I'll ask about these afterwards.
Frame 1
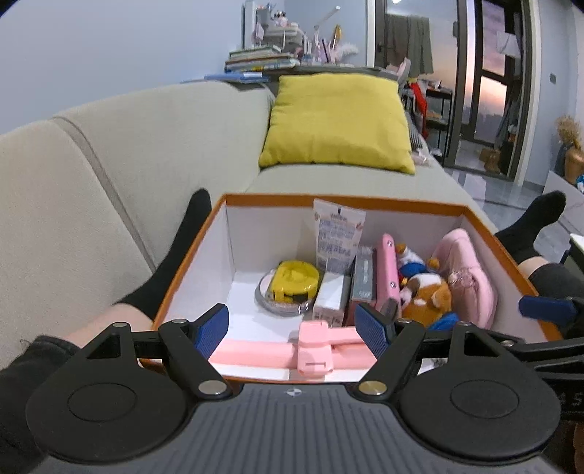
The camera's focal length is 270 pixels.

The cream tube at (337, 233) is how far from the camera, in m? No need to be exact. 0.29 metres
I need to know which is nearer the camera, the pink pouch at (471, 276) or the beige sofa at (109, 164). the pink pouch
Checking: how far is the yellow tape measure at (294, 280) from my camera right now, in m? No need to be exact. 0.30 metres
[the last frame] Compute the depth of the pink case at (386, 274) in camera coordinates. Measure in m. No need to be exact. 0.25 metres
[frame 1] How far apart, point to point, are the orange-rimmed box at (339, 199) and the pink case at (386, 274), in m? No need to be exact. 0.10 metres
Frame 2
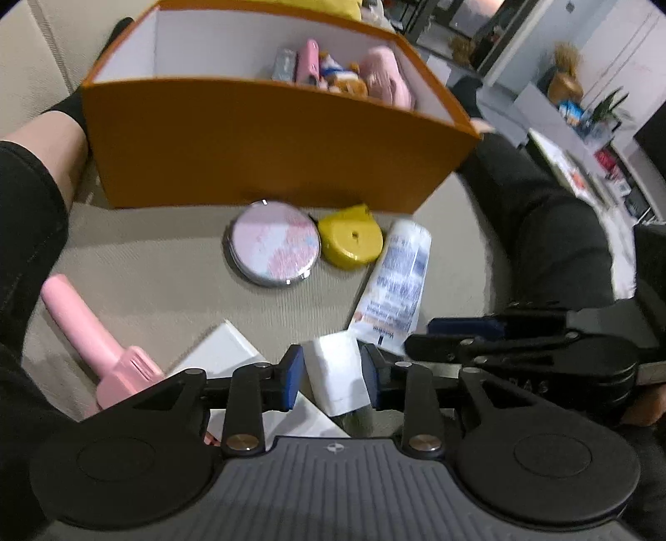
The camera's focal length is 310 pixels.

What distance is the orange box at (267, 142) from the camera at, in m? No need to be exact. 0.17 metres
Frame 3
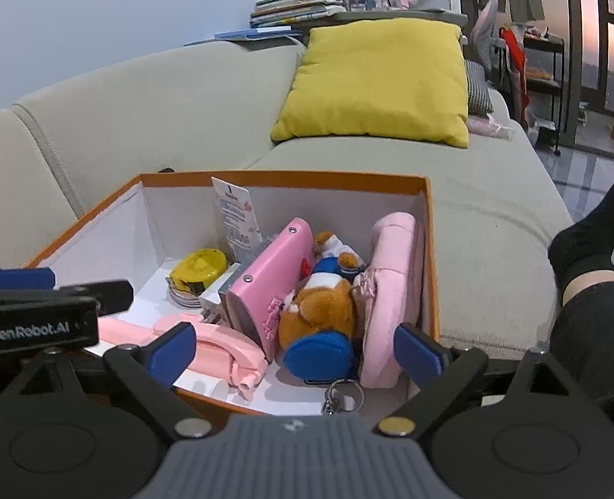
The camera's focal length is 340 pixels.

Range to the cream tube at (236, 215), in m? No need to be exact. 0.30 metres
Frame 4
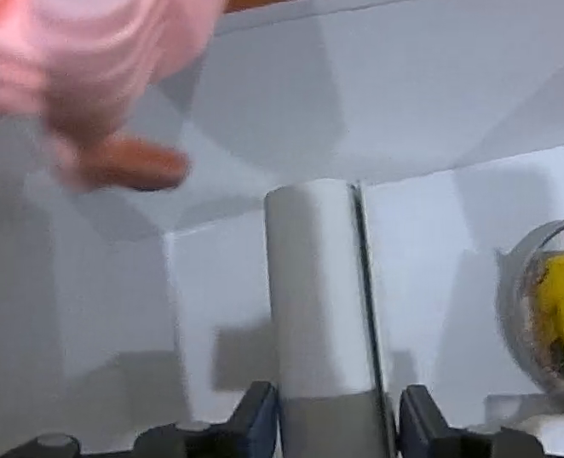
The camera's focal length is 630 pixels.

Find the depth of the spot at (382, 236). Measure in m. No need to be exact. 0.25 metres
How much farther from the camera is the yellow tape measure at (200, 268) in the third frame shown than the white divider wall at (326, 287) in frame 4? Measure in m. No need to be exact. 0.20 metres
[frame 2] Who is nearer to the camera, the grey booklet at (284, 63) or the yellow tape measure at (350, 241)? the yellow tape measure
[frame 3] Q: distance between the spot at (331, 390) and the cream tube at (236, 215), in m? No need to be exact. 0.17 metres
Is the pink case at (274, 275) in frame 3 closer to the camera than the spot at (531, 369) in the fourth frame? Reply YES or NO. NO
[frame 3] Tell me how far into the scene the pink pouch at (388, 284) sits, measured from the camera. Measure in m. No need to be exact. 0.21 metres
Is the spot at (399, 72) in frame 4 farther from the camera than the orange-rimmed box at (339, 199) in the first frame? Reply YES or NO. NO
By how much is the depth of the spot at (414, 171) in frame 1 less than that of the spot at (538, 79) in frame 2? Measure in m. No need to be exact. 1.20 metres
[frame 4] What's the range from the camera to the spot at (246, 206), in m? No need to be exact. 0.26 metres
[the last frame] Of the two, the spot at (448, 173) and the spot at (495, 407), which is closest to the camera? the spot at (495, 407)
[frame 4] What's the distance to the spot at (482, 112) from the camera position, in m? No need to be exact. 0.22 metres
